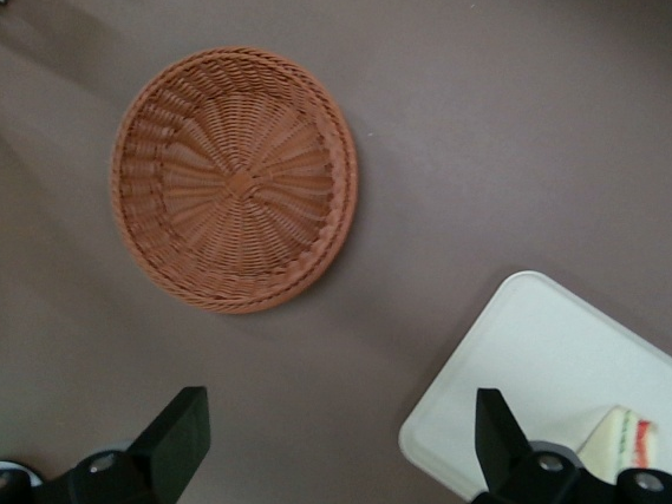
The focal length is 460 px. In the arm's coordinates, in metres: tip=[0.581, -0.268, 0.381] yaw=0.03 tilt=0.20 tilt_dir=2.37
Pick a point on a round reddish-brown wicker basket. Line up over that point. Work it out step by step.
Round reddish-brown wicker basket: at (233, 167)
Spot straight below the gripper: (414, 284)
Error right in the picture ≈ -0.215 m
Error up in the picture ≈ 0.143 m
Picture right, in the arm's axes = (cos(yaw), sin(yaw)) = (cos(0.03), sin(0.03)) = (1.000, 0.030)
Picture up, in the arm's axes = (-sin(yaw), cos(yaw)) = (-0.030, 1.000)
Move = error right × picture right + error up × picture up = -0.215 × (1.000, 0.030) + 0.143 × (-0.030, 1.000) = (-0.219, 0.137) m
Target = tip + move = (0.581, -0.268) + (-0.219, 0.137) = (0.362, -0.131) m
Distance to move = √((-0.219)² + 0.137²) = 0.258 m
Lined up to begin with (within 0.02 m)? 0.258 ≥ 0.02, so no
